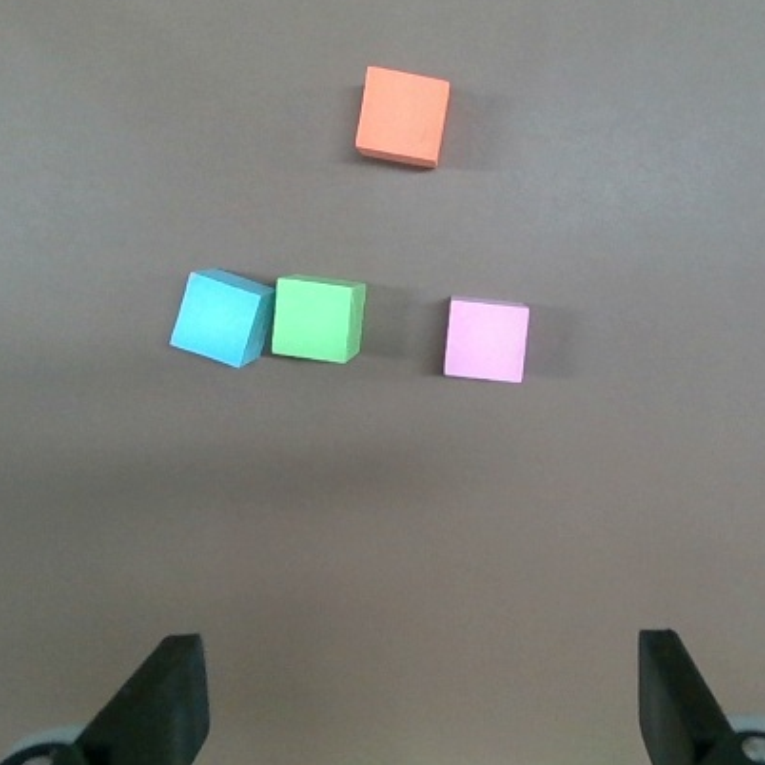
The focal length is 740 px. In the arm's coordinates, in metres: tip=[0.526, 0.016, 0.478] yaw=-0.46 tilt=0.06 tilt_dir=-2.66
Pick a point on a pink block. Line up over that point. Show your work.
Pink block: pixel (488, 332)
Where the gripper would land: (471, 362)
Error right in the image ≈ 0.014 m
Error up in the image ≈ 0.025 m
Image right, in the arm's axes = (cos(yaw), sin(yaw)) = (cos(-0.46), sin(-0.46)) = (0.896, -0.444)
Image up, in the arm's axes = (-sin(yaw), cos(yaw)) = (0.444, 0.896)
Move = error right × image right + error up × image up = 0.014 × (0.896, -0.444) + 0.025 × (0.444, 0.896) = (0.024, 0.016) m
Target = tip + move = (0.526, 0.016) + (0.024, 0.016) = (0.550, 0.032) m
Distance to move = √(0.024² + 0.016²) = 0.029 m
Lined up before the move (within 0.02 m)? 0.029 ≥ 0.02, so no
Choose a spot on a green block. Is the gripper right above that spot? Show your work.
Green block: pixel (318, 313)
Where the gripper would land: (471, 362)
Error right in the image ≈ -0.118 m
Error up in the image ≈ 0.041 m
Image right, in the arm's axes = (cos(yaw), sin(yaw)) = (cos(-0.46), sin(-0.46)) = (0.896, -0.444)
Image up, in the arm's axes = (-sin(yaw), cos(yaw)) = (0.444, 0.896)
Move = error right × image right + error up × image up = -0.118 × (0.896, -0.444) + 0.041 × (0.444, 0.896) = (-0.088, 0.089) m
Target = tip + move = (0.526, 0.016) + (-0.088, 0.089) = (0.438, 0.105) m
Distance to move = √((-0.088)² + 0.089²) = 0.125 m
Lined up (within 0.02 m)? 0.125 ≥ 0.02, so no
